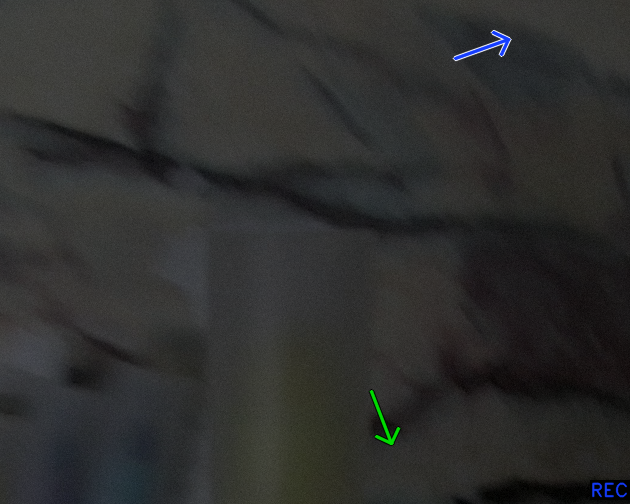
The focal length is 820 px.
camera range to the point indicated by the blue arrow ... 14.9 centimeters
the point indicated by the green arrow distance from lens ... 13.8 centimeters
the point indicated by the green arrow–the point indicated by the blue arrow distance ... 7.9 centimeters
